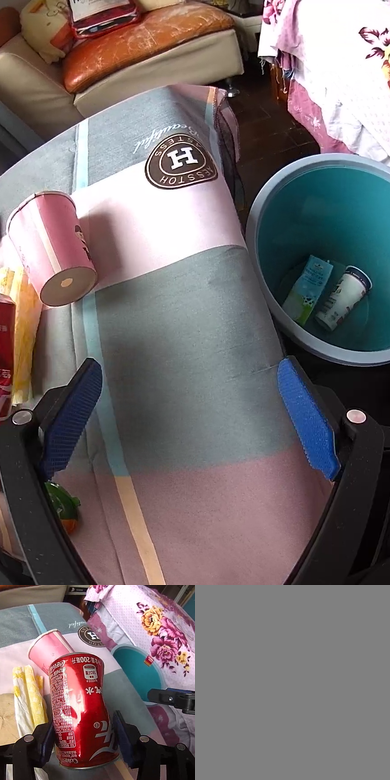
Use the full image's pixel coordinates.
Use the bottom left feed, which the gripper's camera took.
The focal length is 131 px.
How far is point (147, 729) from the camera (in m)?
0.239
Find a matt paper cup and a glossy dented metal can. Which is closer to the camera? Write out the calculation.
Matt paper cup: pixel (48, 649), depth ≈ 18.6 cm
Glossy dented metal can: pixel (80, 711), depth ≈ 9.0 cm
Comparison: 9.0 < 18.6
Closer to the camera: glossy dented metal can
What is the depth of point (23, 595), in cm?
71.9
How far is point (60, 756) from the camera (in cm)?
8.8
